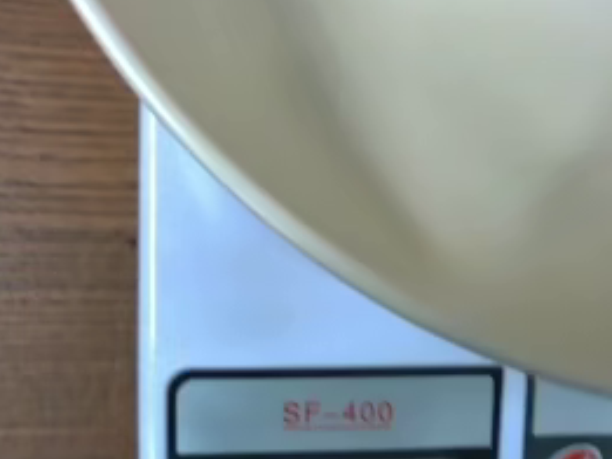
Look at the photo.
Does the camera see the point at <113, 277> at a greater distance than the point at <458, 55>? Answer in JSON. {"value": true}
